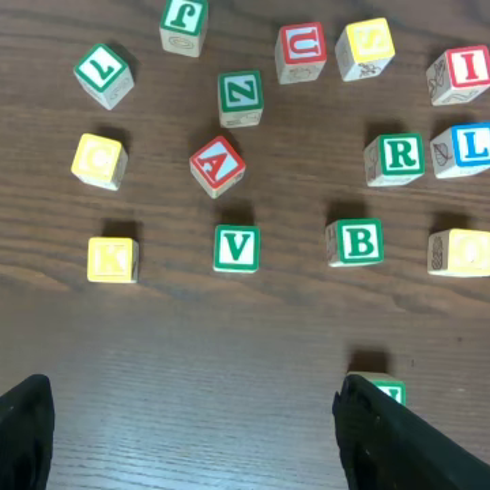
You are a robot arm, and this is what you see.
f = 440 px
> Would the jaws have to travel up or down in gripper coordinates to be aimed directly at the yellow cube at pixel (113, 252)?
down
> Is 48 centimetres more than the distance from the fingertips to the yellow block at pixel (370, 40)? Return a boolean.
true
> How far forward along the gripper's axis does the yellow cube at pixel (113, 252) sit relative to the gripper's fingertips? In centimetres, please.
20.0 centimetres
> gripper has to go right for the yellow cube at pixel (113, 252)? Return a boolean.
false
